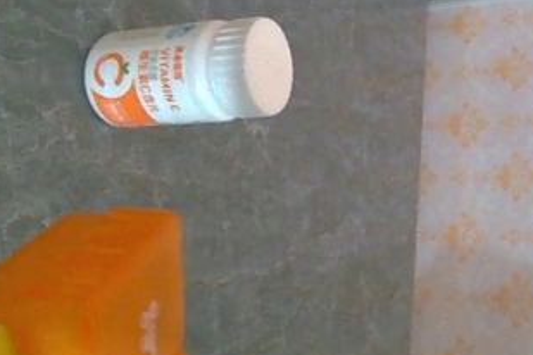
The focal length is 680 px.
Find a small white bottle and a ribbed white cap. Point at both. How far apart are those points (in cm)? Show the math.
Small white bottle: at (202, 71), depth ≈ 27.0 cm
Ribbed white cap: at (249, 54), depth ≈ 26.6 cm
Gap in the image plane ≈ 2.0 cm
Depth gap = 27.0 − 26.6 = 0.4 cm
Distance = √(gap in the image plane² + depth gap²) = √(2.0² + 0.4²) = 2.0 cm
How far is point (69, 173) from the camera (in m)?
0.29
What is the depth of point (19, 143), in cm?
26.3
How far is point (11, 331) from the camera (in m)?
0.09
